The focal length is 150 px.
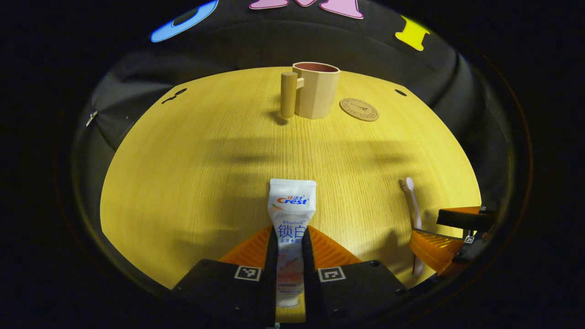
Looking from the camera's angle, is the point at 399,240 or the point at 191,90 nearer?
the point at 399,240

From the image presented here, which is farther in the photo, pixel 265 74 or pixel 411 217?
pixel 265 74

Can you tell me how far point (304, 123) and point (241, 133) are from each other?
0.339 feet

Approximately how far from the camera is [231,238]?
5.14 inches

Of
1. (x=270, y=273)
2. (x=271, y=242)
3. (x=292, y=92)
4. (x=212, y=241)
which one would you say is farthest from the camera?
(x=292, y=92)

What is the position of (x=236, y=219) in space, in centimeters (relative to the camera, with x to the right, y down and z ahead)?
(-6.1, 6.4, 14.4)

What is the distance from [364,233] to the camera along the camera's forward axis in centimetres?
13.7

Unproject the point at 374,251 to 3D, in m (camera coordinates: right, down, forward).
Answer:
(0.096, 0.110, 0.123)

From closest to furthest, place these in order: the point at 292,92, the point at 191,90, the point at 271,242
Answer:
1. the point at 271,242
2. the point at 292,92
3. the point at 191,90

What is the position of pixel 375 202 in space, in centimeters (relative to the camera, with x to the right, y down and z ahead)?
(10.5, 5.0, 15.8)

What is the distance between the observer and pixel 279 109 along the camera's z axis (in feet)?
0.82

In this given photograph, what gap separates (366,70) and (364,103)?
34.4cm

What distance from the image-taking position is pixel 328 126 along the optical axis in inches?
8.99

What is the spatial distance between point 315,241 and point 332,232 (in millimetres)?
41

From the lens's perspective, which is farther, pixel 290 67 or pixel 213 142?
pixel 290 67

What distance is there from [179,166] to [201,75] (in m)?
0.52

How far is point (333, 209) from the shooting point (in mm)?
154

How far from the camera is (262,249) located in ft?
0.30

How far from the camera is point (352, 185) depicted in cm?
17.1

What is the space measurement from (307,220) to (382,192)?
115 millimetres

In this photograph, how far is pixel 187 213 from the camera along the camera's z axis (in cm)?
14.1

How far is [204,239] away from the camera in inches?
4.94

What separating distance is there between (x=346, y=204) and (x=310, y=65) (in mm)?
263
